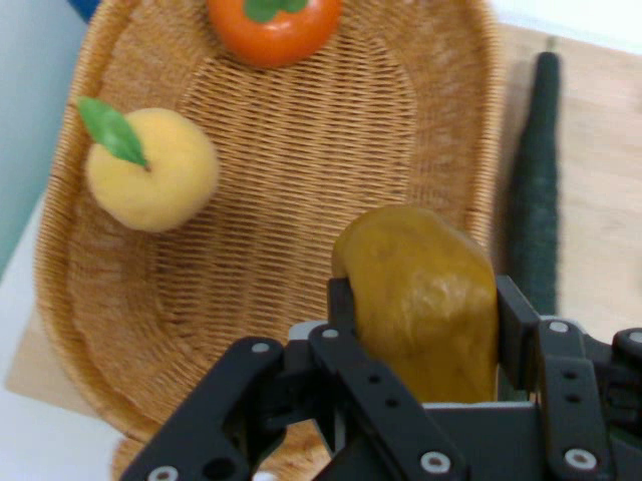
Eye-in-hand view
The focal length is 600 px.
* **the fruit @ (422, 281) depth estimate:** 168 millimetres.
* **required jaw opening for the green leaf @ (107, 125):** 21 millimetres.
* **lens-to-green leaf @ (107, 125) distance:** 363 millimetres.
